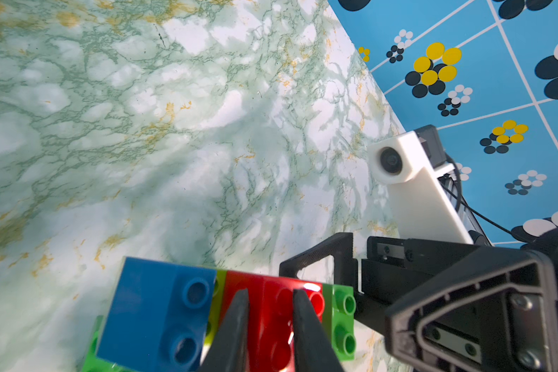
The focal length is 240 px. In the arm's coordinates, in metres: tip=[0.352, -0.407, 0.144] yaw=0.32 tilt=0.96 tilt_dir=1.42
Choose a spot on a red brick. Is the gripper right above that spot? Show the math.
Red brick: pixel (272, 315)
Where the gripper would land: (264, 303)
Gap right in the picture ≈ 0.001 m
Gap up in the picture ≈ -0.003 m
Picture right, in the arm's axes = (cos(yaw), sin(yaw)) = (cos(0.32), sin(0.32)) = (0.949, 0.315)
Picture up, in the arm's axes = (-sin(yaw), cos(yaw)) = (-0.315, 0.949)
Move = gap right * picture right + gap up * picture up = 0.001 * (0.949, 0.315) + (-0.003) * (-0.315, 0.949) = (0.002, -0.003) m
Goal = tip + move = (0.352, -0.407) + (0.002, -0.003) = (0.354, -0.410) m
Length of the move = sqrt(0.002^2 + (-0.003)^2) = 0.004 m
Lined up (within 0.02 m)? 0.004 < 0.02, so yes
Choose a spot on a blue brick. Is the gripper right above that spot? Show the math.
Blue brick: pixel (153, 311)
Where the gripper would land: (264, 303)
Gap right in the picture ≈ -0.040 m
Gap up in the picture ≈ 0.000 m
Picture right, in the arm's axes = (cos(yaw), sin(yaw)) = (cos(0.32), sin(0.32)) = (0.949, 0.315)
Picture up, in the arm's axes = (-sin(yaw), cos(yaw)) = (-0.315, 0.949)
Move = gap right * picture right + gap up * picture up = -0.040 * (0.949, 0.315) + 0.000 * (-0.315, 0.949) = (-0.038, -0.013) m
Goal = tip + move = (0.352, -0.407) + (-0.038, -0.013) = (0.314, -0.420) m
Length of the move = sqrt((-0.038)^2 + (-0.013)^2) = 0.040 m
Lined up (within 0.02 m)? 0.040 >= 0.02, so no
